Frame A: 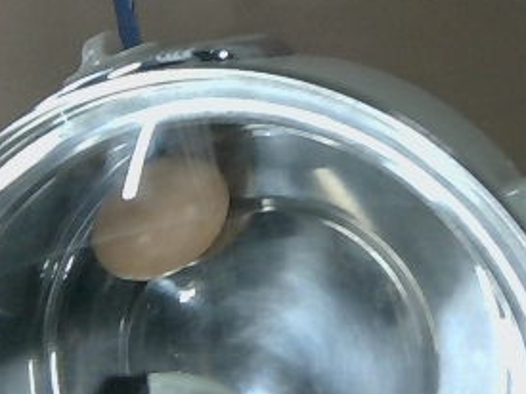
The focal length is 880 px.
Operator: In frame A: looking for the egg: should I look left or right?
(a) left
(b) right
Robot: a
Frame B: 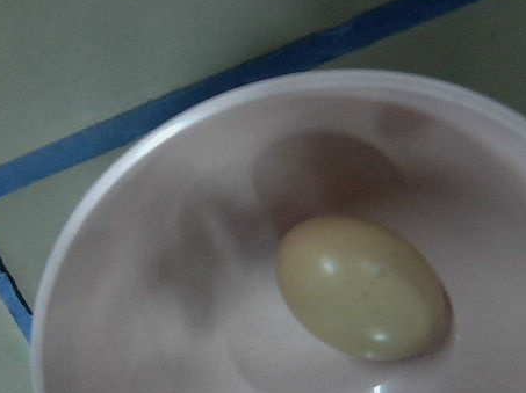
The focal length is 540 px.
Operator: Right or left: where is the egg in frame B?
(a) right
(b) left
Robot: a
